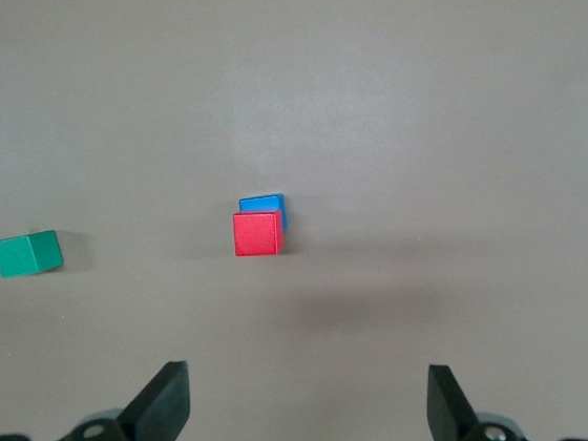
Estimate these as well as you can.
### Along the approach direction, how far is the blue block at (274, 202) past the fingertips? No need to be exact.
about 0.36 metres

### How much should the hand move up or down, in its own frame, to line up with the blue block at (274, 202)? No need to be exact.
up: 0.05 metres

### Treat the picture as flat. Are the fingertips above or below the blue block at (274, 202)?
below

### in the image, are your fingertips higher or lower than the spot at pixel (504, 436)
higher

